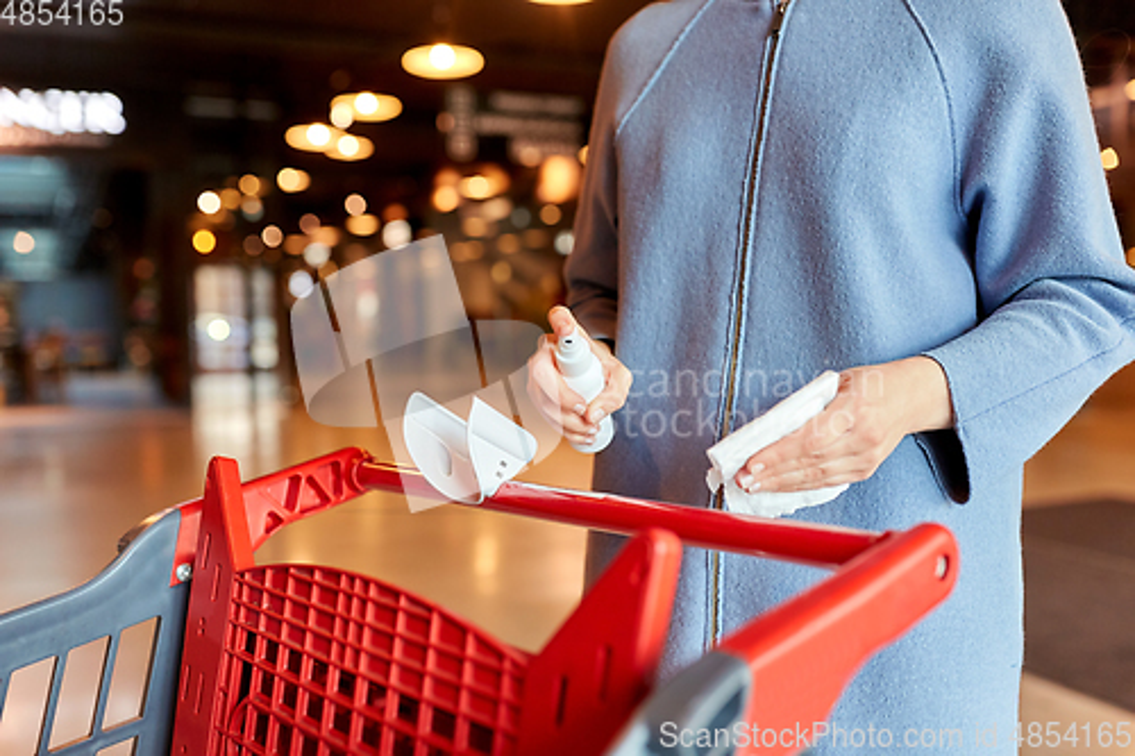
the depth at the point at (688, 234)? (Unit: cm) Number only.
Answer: 127.1
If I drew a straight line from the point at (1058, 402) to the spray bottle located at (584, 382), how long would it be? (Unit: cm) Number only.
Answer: 45.1
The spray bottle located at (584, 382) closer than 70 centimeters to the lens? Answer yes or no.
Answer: no
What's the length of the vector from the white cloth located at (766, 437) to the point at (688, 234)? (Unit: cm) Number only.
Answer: 35.1
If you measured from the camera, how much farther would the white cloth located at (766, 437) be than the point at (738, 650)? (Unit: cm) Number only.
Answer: 29.7
